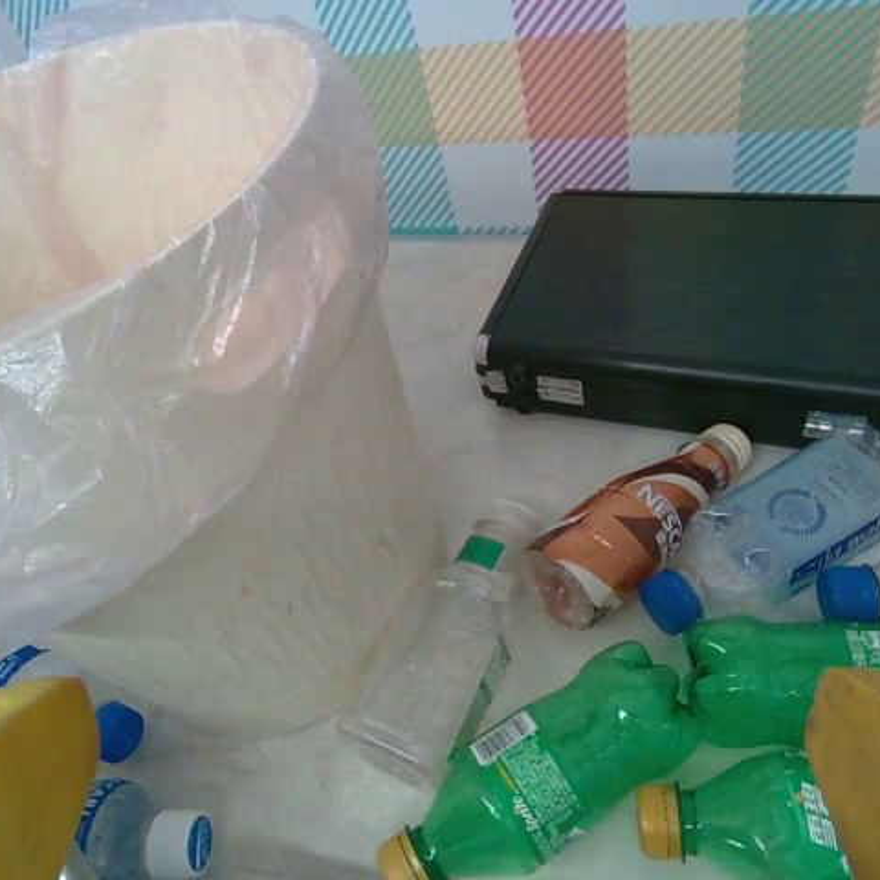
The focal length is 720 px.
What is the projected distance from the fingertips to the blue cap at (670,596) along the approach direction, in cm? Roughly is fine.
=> ~23 cm
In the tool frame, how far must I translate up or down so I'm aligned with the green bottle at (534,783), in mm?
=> Down 197 mm
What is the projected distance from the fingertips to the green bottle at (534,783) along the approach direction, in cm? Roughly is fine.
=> ~15 cm
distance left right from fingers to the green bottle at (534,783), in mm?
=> Right 39 mm
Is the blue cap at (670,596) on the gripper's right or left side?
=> Right
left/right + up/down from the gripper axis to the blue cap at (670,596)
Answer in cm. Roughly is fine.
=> Right 12 cm; down 16 cm
